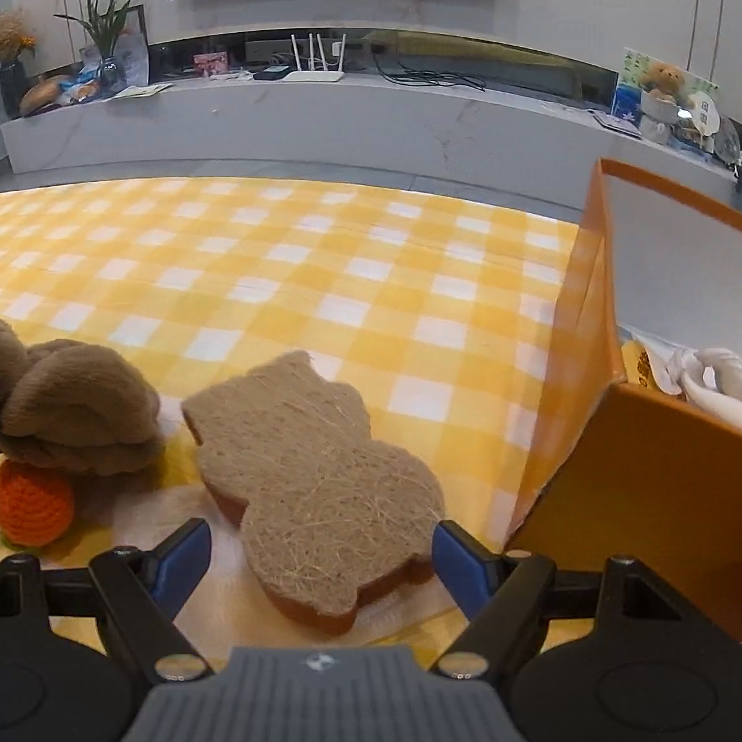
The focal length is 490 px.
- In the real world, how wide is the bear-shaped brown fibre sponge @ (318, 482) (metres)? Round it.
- The bear-shaped brown fibre sponge @ (318, 482): about 0.06 metres.
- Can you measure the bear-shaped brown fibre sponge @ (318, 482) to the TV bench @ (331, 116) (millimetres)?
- Just about 1579 millimetres.
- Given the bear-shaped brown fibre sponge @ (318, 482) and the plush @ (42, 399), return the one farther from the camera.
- The bear-shaped brown fibre sponge is farther.
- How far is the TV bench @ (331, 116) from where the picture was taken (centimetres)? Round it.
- Close to 138 centimetres.
